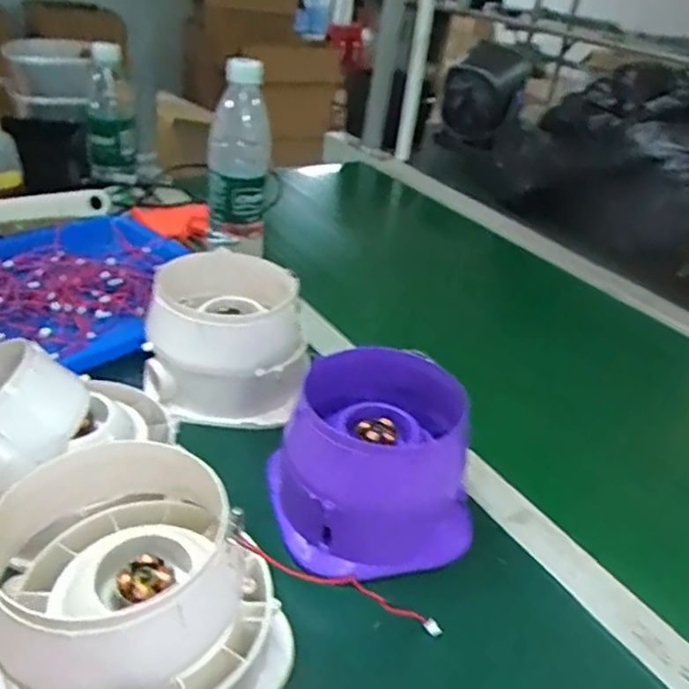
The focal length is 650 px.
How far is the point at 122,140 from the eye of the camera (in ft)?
2.888

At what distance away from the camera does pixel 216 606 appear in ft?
1.023

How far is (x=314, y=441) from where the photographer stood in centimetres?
41.2

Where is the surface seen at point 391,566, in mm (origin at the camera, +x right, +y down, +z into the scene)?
(31, 147, 430)

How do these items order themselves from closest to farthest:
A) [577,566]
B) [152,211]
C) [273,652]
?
[273,652]
[577,566]
[152,211]

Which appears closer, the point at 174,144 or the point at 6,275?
the point at 6,275

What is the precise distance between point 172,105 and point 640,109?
0.776 meters

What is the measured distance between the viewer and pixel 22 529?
0.347 meters

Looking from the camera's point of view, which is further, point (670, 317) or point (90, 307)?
point (670, 317)

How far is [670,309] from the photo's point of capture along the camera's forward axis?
29.98 inches

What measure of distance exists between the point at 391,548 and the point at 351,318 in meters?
0.830

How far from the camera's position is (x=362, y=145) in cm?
121.2

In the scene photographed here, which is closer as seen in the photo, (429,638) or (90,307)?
(429,638)

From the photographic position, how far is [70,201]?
2.581 feet

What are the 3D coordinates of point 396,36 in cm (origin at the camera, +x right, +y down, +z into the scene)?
(9.1, -53.7, 112.9)

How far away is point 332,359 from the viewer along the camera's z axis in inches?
18.31

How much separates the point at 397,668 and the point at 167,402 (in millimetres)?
274

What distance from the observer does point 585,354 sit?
3.559ft

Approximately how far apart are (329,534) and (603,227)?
657 millimetres

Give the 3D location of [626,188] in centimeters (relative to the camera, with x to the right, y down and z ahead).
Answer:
(37.1, -20.5, 85.4)

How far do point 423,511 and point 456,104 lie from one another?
41.55 inches

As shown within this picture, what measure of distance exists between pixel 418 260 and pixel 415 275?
0.096 ft

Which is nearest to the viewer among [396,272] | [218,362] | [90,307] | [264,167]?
[218,362]
